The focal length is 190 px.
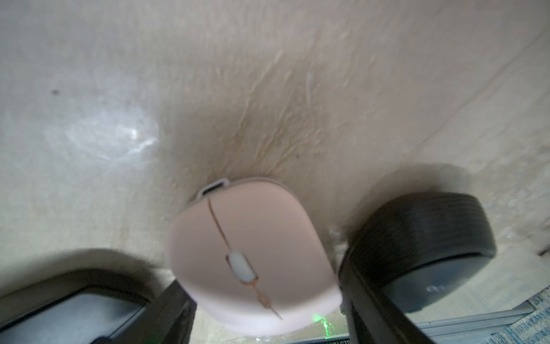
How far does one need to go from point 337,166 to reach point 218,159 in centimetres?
4.8

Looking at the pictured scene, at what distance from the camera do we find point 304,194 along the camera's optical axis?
8.6 cm

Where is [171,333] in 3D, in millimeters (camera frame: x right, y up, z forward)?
(-41, -62, 79)

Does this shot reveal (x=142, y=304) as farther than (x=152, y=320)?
Yes

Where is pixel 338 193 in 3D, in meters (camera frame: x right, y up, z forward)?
(0.031, -0.010, 0.089)

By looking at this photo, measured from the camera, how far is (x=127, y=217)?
0.08 m

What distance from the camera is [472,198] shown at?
0.288ft

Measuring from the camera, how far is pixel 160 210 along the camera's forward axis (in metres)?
0.08

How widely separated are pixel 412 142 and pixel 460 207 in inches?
1.36

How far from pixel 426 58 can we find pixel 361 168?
41 millimetres

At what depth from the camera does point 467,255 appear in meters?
0.08

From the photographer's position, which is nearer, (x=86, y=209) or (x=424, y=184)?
(x=86, y=209)

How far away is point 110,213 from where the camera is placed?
0.243 feet

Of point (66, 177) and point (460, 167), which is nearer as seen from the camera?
point (66, 177)

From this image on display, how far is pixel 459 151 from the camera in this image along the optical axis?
0.09 metres

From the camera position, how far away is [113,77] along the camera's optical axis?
52mm

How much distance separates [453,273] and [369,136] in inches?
2.58
